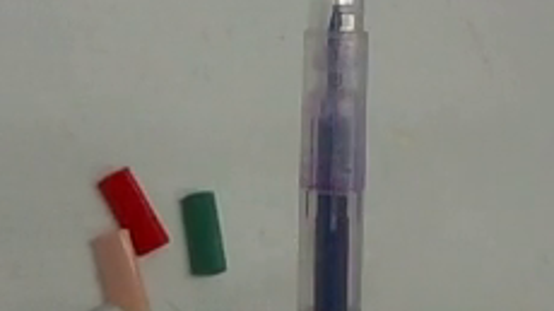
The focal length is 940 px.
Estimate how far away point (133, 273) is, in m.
0.32
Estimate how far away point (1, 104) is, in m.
0.31
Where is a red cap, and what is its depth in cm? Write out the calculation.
Pixel: (133, 213)
Endpoints: (108, 172), (157, 250)
Apparent span = √((157 − 108)² + (250 − 172)²) = 92 px
Actual span ≈ 3.2 cm
Distance = focal length × actual span ÷ apparent span = 940 × 3.2 ÷ 92 = 32.7 cm
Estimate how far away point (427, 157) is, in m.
0.47
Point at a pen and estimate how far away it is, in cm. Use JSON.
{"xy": [328, 186], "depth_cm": 14.2}
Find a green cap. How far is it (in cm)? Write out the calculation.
Pixel: (205, 232)
Endpoints: (195, 191), (209, 277)
Apparent span = √((209 − 195)² + (277 − 191)²) = 87 px
Actual span ≈ 3.2 cm
Distance = focal length × actual span ÷ apparent span = 940 × 3.2 ÷ 87 = 34.6 cm
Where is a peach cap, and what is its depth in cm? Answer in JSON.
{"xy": [119, 273], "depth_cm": 31.7}
